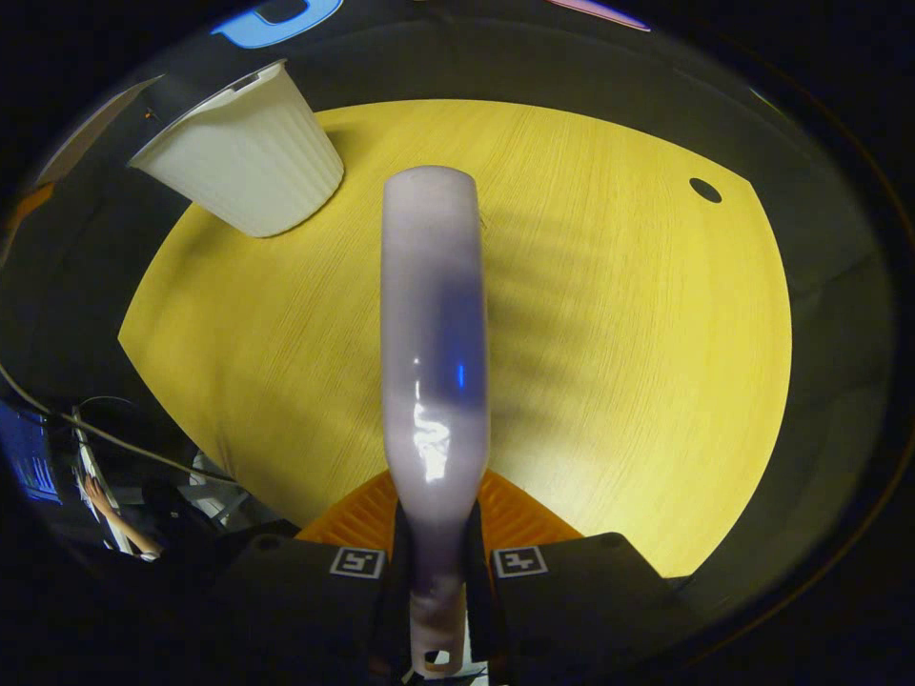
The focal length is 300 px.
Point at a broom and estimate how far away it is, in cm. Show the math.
Location: (433, 352)
Edges: (383, 426), (489, 422)
Apparent span = sqrt((489 - 383)**2 + (426 - 422)**2) = 106 px
Physical span ~ 3.4 cm
Depth = focal length * physical span / apparent span = 300 * 3.4 / 106 = 9.6 cm
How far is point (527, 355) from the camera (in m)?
0.195
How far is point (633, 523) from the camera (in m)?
0.159
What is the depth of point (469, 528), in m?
0.090
